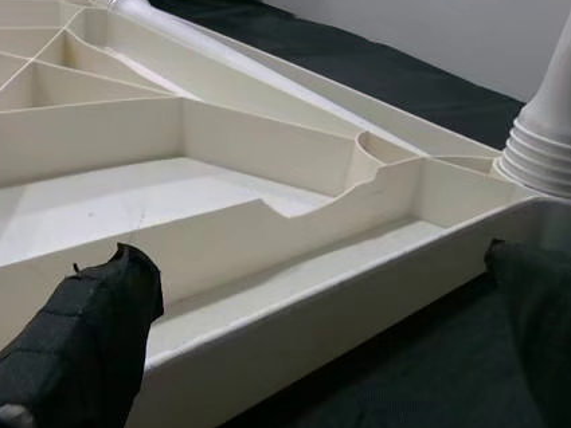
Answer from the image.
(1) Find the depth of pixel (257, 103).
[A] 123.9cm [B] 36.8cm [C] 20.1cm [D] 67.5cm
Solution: [B]
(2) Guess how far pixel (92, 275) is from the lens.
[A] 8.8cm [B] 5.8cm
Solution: [A]
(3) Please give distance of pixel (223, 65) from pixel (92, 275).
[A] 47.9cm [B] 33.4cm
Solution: [B]
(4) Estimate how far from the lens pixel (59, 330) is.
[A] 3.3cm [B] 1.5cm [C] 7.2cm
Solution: [C]
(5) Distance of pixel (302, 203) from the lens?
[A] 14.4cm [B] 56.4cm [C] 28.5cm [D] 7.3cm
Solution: [C]
